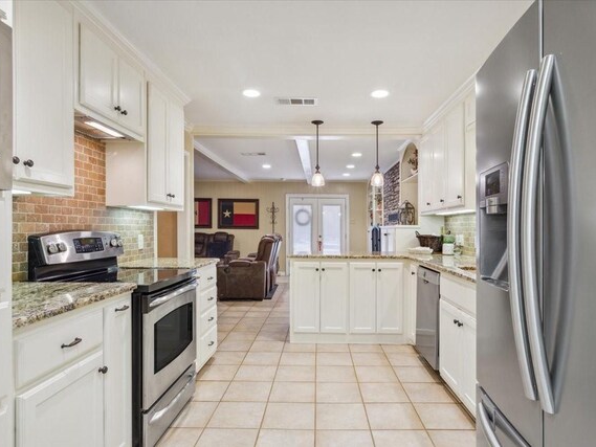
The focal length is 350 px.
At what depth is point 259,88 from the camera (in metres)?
3.09

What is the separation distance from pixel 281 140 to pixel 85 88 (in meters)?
3.17

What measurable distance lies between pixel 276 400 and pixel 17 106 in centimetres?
221

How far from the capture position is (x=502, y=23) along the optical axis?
2070 mm

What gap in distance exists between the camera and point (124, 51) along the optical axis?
2.33 meters

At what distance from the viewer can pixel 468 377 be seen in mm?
2156

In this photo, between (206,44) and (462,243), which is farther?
(462,243)

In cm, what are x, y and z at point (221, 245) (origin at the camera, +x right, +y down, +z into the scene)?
(-192, 55, 885)

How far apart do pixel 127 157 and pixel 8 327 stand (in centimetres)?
190

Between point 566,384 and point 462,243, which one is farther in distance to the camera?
point 462,243

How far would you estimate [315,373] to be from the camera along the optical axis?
9.48ft

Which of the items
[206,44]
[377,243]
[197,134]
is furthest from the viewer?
[377,243]

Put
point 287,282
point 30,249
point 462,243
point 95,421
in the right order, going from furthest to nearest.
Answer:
point 287,282, point 462,243, point 30,249, point 95,421

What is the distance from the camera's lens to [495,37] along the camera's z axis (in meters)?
2.22

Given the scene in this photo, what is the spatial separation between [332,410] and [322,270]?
4.97 feet

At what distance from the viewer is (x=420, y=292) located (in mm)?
3189

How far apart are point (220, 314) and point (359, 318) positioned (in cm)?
213

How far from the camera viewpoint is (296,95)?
10.7ft

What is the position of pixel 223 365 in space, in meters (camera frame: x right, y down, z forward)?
(-0.64, 1.23, 3.04)

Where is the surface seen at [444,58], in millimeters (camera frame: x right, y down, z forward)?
(1059, -1194, 2512)

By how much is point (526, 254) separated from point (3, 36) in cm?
140

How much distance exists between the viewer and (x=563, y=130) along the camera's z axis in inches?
27.0

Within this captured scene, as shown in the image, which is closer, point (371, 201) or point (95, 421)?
point (95, 421)
